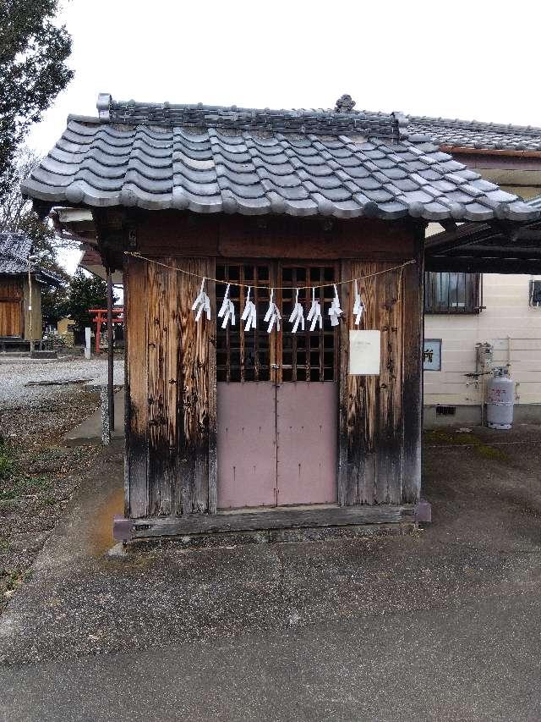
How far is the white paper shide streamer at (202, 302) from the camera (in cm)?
457.8
